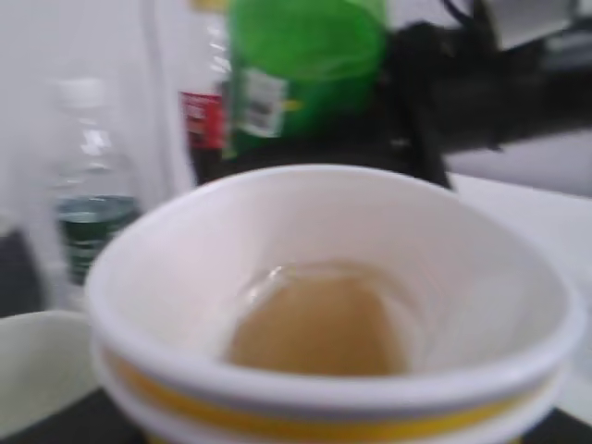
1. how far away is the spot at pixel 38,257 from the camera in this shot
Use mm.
415 mm
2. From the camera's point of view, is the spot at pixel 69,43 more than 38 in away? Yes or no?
No
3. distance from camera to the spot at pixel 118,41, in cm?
45.7 cm
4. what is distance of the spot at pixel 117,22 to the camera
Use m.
0.453 m
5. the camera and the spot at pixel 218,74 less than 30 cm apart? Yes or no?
No
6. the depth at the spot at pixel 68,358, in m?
0.203 m
